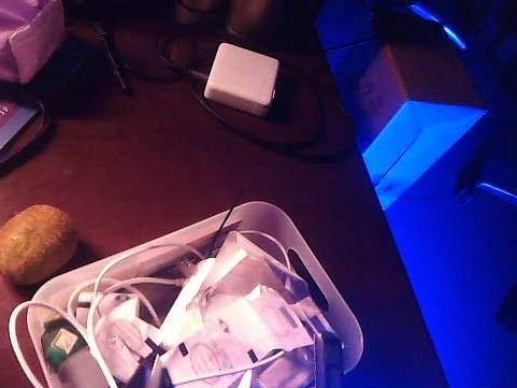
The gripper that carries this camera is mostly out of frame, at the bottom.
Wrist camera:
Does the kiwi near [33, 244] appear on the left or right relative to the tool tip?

left

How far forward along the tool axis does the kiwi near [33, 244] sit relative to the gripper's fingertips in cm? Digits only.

25.5

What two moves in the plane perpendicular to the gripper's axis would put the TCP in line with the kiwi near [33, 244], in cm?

left by 12.7; down by 15.9

